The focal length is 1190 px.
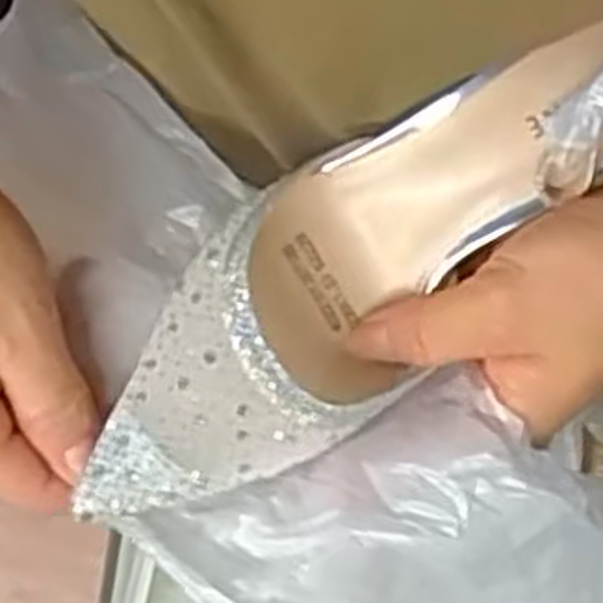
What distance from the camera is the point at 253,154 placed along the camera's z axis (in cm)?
42.1

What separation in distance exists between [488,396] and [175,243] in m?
0.118

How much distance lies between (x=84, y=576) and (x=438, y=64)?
38.7cm

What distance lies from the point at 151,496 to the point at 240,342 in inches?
2.01

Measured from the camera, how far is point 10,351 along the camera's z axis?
1.121 feet

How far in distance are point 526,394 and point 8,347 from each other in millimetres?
151

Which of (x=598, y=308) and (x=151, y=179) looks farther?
(x=151, y=179)

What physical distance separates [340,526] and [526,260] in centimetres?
9.3

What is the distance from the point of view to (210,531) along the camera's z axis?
0.365 meters

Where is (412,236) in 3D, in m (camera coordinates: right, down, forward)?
(0.036, -0.021, 0.383)

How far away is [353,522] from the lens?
1.135 feet

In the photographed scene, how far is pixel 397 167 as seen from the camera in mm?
380

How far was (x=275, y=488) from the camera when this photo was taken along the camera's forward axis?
36.7 cm

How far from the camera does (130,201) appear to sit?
1.334 ft

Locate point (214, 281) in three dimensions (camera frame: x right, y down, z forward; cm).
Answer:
(-2.6, -0.6, 35.5)

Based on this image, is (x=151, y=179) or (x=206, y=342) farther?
(x=151, y=179)

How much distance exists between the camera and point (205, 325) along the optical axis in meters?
0.351

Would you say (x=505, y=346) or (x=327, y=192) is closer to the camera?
(x=505, y=346)

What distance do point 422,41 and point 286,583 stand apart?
158mm

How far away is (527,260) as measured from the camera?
13.46 inches

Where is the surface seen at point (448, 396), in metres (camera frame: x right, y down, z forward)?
(0.045, 0.029, 0.364)
